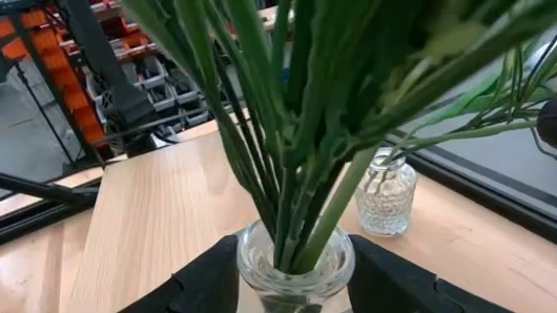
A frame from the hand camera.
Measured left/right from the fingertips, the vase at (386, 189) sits 12.8 centimeters to the right.
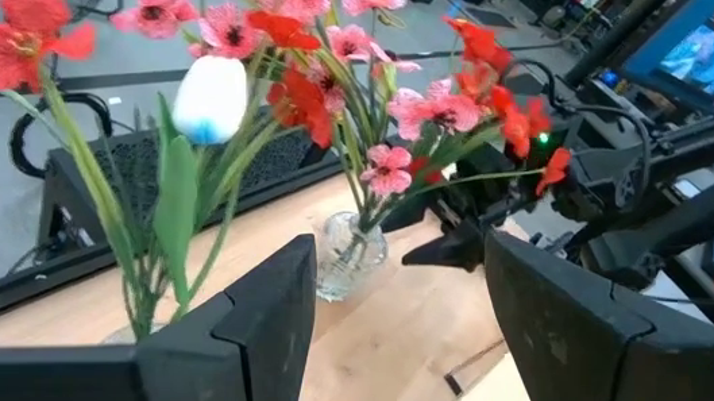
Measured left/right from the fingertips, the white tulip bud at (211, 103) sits 8.4 centimeters to the left.
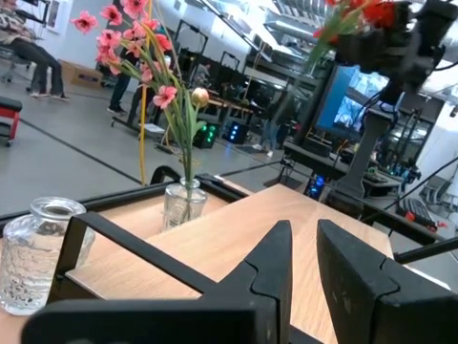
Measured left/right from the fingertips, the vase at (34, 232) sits 22.3 centimeters to the left.
